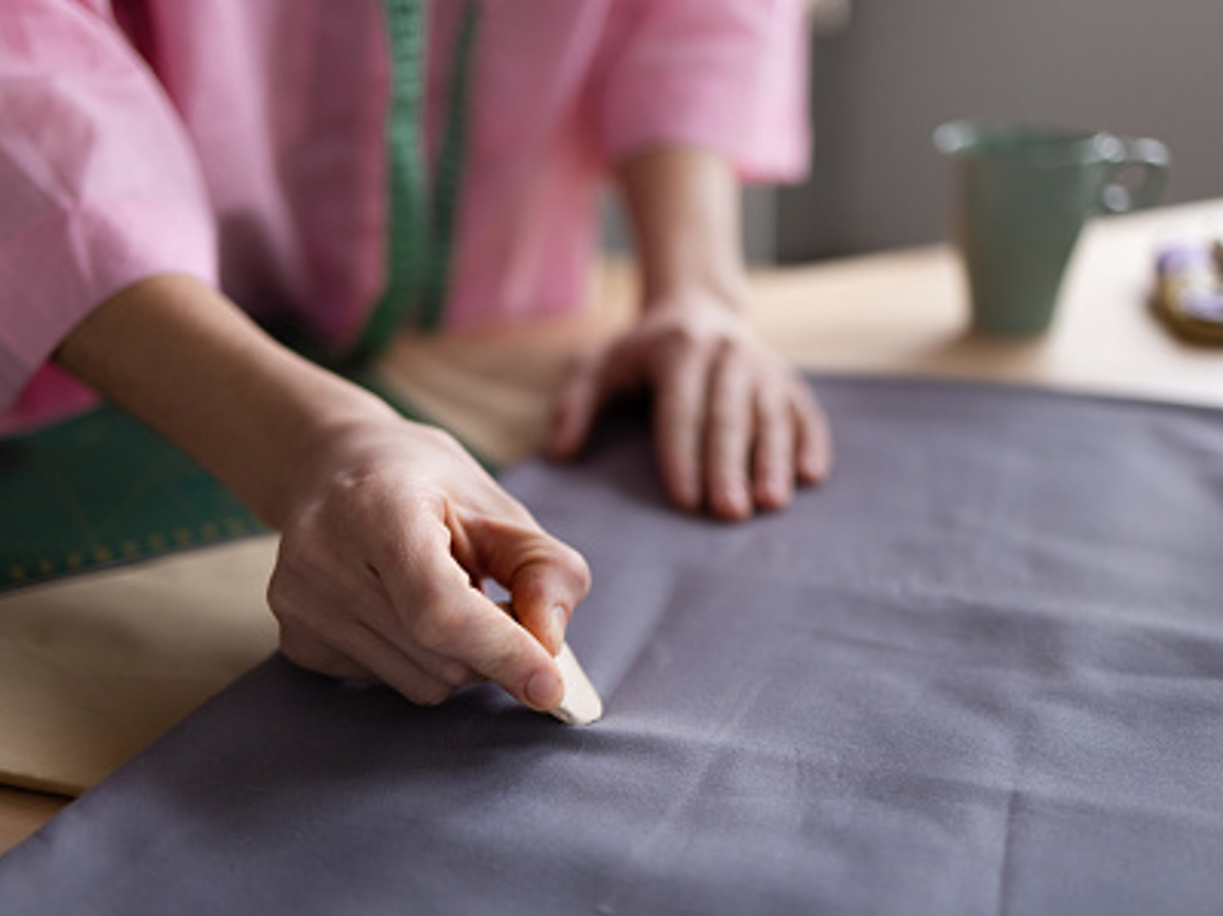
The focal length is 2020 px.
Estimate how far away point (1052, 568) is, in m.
0.804
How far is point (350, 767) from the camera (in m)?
0.692
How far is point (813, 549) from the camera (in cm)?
83.0
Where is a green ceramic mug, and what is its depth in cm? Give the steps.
Pixel: (1034, 209)
Edges: (970, 314), (1101, 133)
Size in the image = √((1101 − 970)² + (314 − 133)²) = 223 px
True size ≈ 11.5 cm
Depth = focal length × true size / size in the image = 2020 × 11.5 / 223 = 104.2 cm
